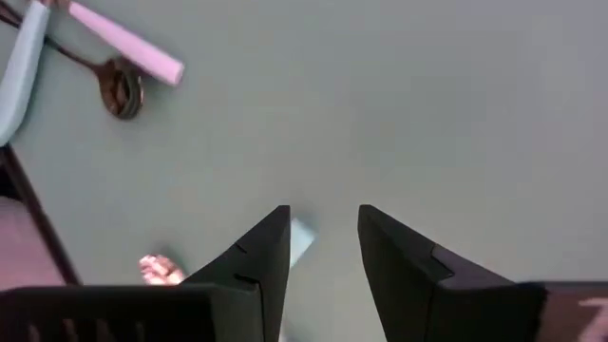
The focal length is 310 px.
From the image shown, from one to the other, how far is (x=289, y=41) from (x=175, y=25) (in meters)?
0.075

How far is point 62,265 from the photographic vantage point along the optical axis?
0.257 meters

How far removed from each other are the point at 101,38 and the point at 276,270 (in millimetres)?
213

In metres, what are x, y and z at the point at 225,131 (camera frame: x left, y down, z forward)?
(0.049, -0.025, 0.196)

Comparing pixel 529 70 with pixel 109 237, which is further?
pixel 109 237

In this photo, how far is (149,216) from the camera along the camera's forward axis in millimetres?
223

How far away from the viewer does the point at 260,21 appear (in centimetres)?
17.9

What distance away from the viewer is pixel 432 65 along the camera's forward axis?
0.162m

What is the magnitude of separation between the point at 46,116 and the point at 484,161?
0.297m

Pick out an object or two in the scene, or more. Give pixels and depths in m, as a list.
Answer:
- mint-handled spoon (299, 240): 0.191 m

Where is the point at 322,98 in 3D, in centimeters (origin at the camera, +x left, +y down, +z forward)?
(-1.1, -4.2, 17.8)

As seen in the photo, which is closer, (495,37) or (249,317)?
(249,317)

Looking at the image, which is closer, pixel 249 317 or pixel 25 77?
pixel 249 317

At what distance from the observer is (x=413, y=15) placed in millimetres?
159

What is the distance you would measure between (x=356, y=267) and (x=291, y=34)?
143 mm

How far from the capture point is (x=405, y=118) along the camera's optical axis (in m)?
0.170

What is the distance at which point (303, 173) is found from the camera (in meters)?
0.189

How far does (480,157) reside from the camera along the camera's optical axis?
0.538 feet
